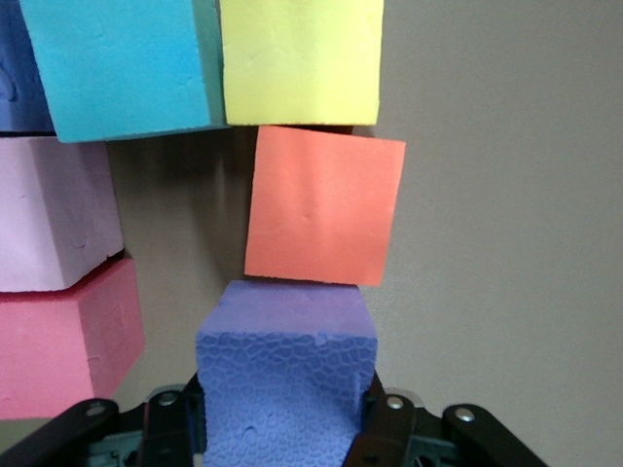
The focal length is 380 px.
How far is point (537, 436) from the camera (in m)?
0.266
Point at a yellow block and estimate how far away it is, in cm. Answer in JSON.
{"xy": [302, 57], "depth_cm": 13.8}
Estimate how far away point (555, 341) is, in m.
0.245
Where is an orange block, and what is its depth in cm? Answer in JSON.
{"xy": [325, 187], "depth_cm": 14.8}
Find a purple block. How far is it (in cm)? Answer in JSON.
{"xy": [286, 349], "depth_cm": 12.2}
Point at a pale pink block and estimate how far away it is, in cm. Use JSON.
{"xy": [72, 341], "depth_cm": 16.3}
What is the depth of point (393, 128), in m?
0.203
